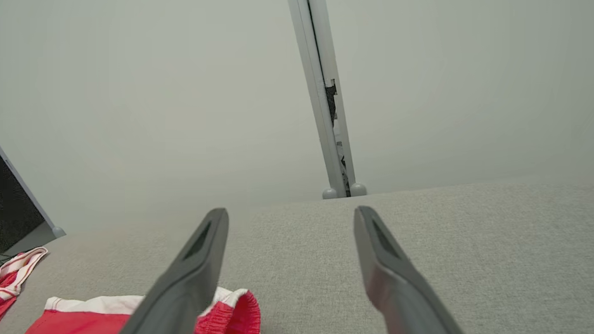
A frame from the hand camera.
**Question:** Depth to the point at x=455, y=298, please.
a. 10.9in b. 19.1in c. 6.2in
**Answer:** a. 10.9in

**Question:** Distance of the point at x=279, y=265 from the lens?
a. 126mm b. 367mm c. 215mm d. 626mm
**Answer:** b. 367mm

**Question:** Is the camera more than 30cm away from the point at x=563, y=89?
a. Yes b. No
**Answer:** a. Yes

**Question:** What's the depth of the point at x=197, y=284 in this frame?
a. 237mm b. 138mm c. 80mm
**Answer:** c. 80mm

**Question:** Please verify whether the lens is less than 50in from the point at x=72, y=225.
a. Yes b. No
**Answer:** a. Yes

